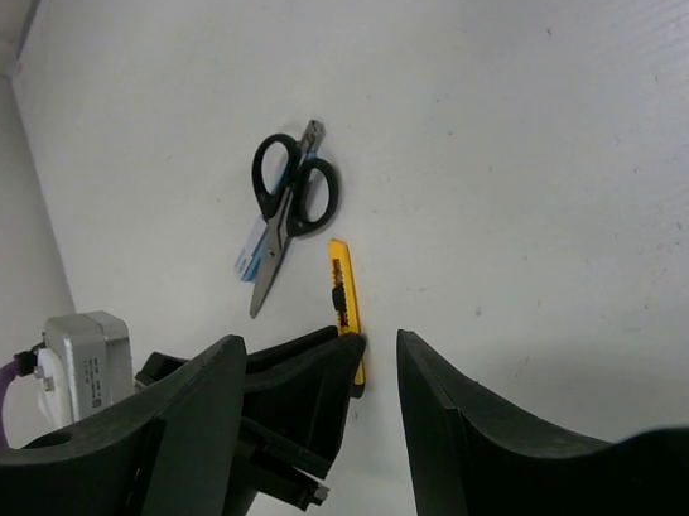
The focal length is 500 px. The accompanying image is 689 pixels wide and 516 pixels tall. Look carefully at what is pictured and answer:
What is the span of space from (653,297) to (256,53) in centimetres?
27.6

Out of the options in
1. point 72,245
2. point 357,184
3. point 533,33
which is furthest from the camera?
point 72,245

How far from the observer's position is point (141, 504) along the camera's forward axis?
0.07 meters

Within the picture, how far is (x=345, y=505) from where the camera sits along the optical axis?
0.36 meters

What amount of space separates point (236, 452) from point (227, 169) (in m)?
0.23

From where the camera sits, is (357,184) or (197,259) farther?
(197,259)

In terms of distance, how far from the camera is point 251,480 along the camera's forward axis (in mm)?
231

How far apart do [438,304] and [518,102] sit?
0.356ft

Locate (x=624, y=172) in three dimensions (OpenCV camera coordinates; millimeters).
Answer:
(111, -34, 199)

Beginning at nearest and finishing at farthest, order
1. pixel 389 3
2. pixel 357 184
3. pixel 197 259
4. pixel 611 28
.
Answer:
pixel 611 28 → pixel 389 3 → pixel 357 184 → pixel 197 259

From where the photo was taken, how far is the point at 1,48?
2.342 feet

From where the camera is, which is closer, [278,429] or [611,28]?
[611,28]

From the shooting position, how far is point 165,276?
49.3 cm

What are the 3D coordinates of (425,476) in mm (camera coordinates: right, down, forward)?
(16, 44, 98)

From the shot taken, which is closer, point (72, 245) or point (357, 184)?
point (357, 184)

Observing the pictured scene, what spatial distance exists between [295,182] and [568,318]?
175mm

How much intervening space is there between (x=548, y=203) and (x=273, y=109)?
0.20 m

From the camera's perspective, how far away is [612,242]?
0.21 m

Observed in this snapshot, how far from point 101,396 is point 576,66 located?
0.754ft

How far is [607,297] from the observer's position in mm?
210

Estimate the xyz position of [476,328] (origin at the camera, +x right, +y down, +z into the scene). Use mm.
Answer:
(68, 37, 257)

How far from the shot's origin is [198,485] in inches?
3.77

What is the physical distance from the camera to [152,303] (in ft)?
1.73
